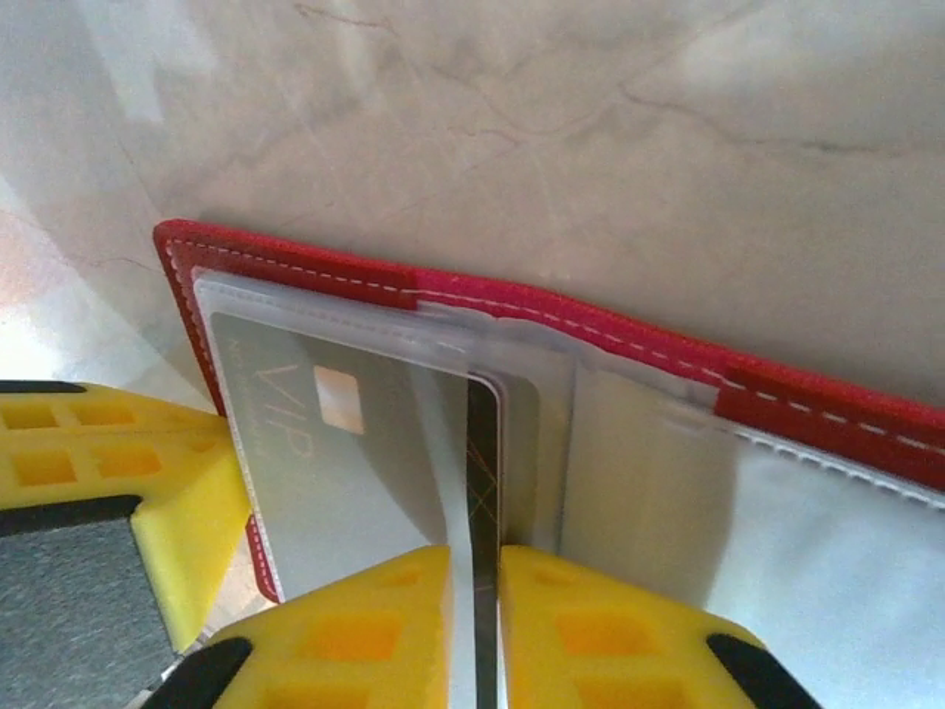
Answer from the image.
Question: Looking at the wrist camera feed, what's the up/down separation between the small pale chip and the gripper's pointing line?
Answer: 1.0 inches up

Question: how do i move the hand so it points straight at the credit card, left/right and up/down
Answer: 0.8 inches left, then 0.5 inches up

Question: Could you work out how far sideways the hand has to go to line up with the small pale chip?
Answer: 0.9 inches left

